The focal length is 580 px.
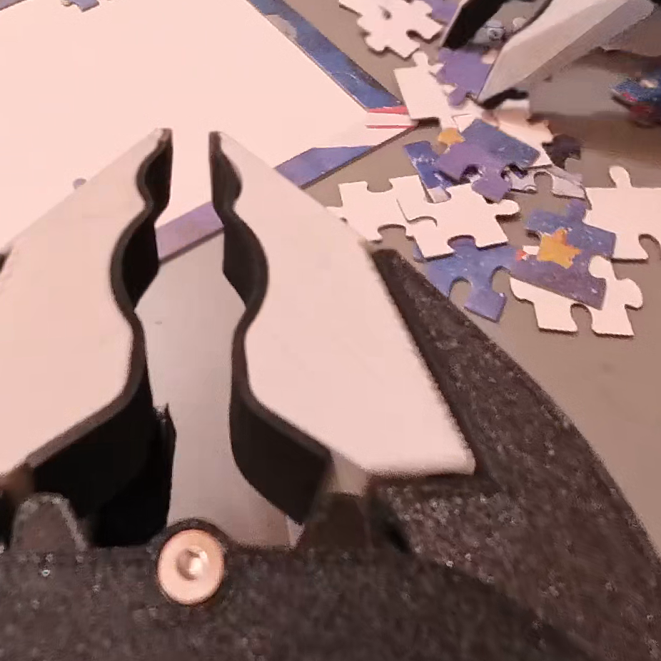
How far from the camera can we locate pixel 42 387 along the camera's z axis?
0.07 meters

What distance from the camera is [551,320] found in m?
0.21

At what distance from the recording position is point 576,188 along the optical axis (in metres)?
0.23

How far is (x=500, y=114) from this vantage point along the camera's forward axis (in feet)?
0.80

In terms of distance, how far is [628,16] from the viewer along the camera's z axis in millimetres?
202

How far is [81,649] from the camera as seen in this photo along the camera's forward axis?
50mm

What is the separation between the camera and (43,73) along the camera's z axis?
24.6cm

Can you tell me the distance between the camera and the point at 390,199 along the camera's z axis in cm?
22.7

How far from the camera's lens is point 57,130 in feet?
0.76
